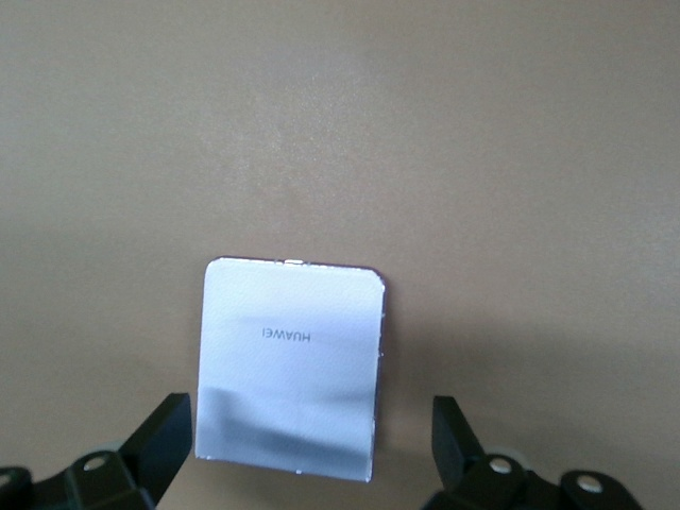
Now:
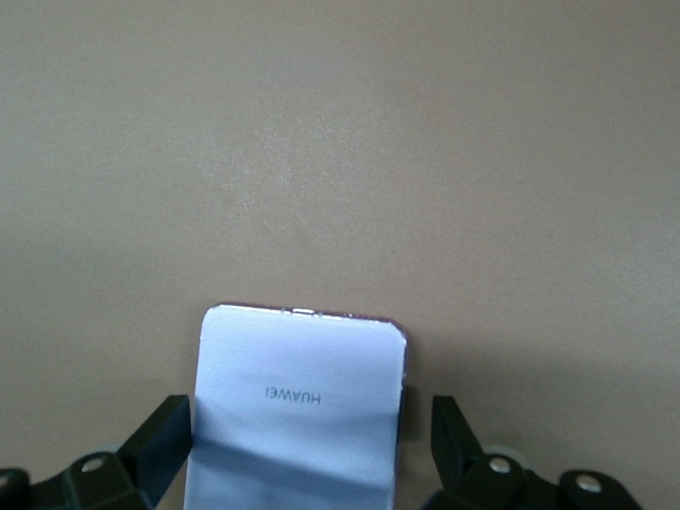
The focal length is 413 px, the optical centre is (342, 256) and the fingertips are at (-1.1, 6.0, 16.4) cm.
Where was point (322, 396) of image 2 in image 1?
[311, 335]
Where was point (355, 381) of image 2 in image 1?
[340, 321]
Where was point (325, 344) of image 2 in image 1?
[313, 290]
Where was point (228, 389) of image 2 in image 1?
[230, 331]
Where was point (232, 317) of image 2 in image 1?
[231, 268]
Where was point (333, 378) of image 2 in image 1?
[320, 319]
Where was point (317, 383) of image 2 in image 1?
[307, 323]
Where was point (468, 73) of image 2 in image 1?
[443, 40]
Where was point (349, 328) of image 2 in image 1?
[333, 275]
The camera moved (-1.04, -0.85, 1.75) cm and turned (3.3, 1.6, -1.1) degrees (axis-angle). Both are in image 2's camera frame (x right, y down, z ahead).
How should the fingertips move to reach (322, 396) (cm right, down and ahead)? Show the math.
Same point in image 1: (311, 335)
Lens distortion: small
Without the rotation = (311, 335) rotated by (-3.3, -1.6, 1.1) degrees = (297, 359)
Disparity in y = 359 - 396 = -37 px
Pixels from centre = 359 - 256 = 103 px
Depth = (focal length * move down - pixels from centre * move ahead) / disparity = (413 * (-0.85) - 103 * 1.75) / (-37) = (-351.05 - 180.25) / (-37) = -531.3 / (-37) = 14.4 cm
Right of the camera = (x - centre x) * depth / focal length = (322 - 342) * 14.4 / 413 = -0.7 cm
Down from the camera = (y - centre y) * depth / focal length = (396 - 256) * 14.4 / 413 = 4.9 cm
From the fingertips = (right, down, depth) - fingertips = (-0.7, 4.9, 14.4) - (-1.1, 6.0, 16.4) = (0.4, -1.1, -2.0) cm
Would closing now pinch that exact spot? maybe
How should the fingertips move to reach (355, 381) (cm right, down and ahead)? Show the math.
Same point in image 1: (340, 321)
Lens distortion: small
Without the rotation = (340, 321) rotated by (-3.3, -1.6, 1.1) degrees = (327, 346)
Disparity in y = 346 - 381 = -35 px
Pixels from centre = 346 - 256 = 90 px
Depth = (focal length * move down - pixels from centre * move ahead) / disparity = (413 * (-0.85) - 90 * 1.75) / (-35) = (-351.05 - 157.5) / (-35) = -508.55 / (-35) = 14.5 cm
Right of the camera = (x - centre x) * depth / focal length = (355 - 342) * 14.5 / 413 = 0.5 cm
Down from the camera = (y - centre y) * depth / focal length = (381 - 256) * 14.5 / 413 = 4.4 cm
From the fingertips = (right, down, depth) - fingertips = (0.5, 4.4, 14.5) - (-1.1, 6.0, 16.4) = (1.6, -1.6, -1.9) cm
Would closing now pinch that exact spot? maybe
